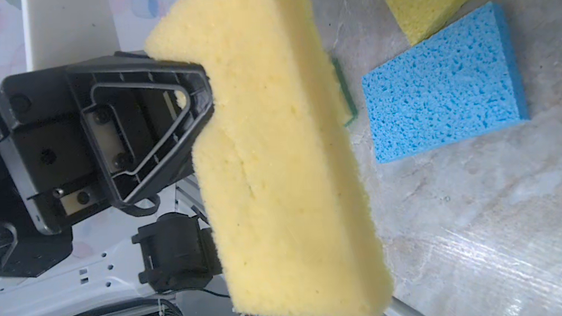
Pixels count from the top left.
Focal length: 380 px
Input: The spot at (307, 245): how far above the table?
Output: about 7.6 inches
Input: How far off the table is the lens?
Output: about 10.8 inches
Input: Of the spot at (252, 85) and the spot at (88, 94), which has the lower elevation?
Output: the spot at (252, 85)
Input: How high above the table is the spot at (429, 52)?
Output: about 0.6 inches
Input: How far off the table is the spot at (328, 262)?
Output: about 7.5 inches
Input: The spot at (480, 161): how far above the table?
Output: about 0.0 inches
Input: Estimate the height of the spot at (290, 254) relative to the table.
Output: about 7.6 inches
